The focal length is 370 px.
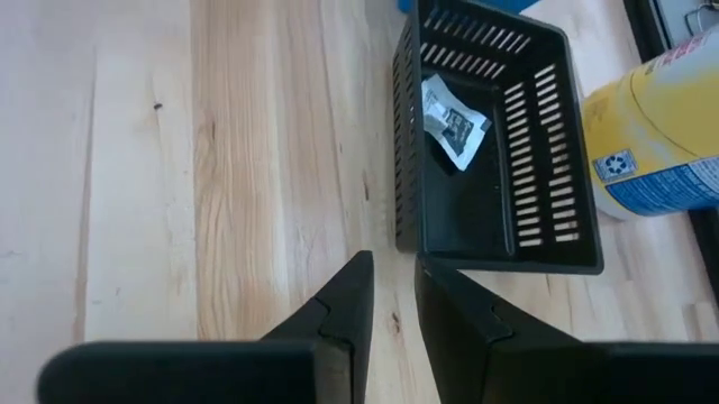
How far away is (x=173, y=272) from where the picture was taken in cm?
16.9

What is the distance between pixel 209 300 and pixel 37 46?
146 millimetres

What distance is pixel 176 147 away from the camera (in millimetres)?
183

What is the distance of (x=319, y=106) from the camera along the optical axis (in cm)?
21.8

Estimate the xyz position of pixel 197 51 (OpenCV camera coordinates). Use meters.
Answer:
(-0.089, -0.084, 0.199)

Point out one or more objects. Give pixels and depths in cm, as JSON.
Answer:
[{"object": "black tray", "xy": [493, 146], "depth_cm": 25.6}]

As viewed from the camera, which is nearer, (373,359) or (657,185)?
(373,359)

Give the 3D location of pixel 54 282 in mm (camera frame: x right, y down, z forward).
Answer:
(-129, 33, 153)

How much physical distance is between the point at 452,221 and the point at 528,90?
0.347ft

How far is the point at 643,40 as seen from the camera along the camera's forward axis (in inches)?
13.93

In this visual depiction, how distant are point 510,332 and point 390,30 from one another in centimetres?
23.7

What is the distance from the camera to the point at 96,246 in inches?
6.34

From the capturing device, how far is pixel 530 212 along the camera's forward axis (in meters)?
0.233

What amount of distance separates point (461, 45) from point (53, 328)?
26.0 cm

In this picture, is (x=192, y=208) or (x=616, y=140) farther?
(x=616, y=140)

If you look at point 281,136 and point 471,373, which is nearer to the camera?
point 471,373

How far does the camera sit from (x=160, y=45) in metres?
0.193

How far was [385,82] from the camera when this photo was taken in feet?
0.785
